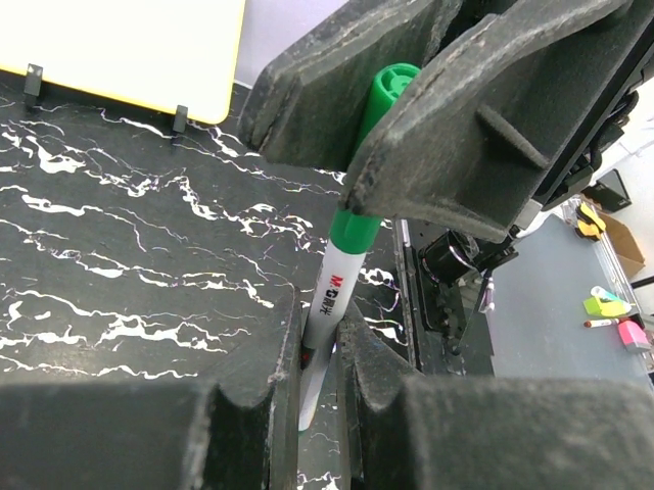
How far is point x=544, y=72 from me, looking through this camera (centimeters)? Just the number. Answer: 10.6
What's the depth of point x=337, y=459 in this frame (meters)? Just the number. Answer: 0.411
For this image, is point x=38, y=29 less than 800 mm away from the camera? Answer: yes
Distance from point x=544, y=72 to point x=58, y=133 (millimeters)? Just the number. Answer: 487
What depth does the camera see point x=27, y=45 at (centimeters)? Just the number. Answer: 44.1
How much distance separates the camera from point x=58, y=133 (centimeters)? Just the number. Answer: 45.5
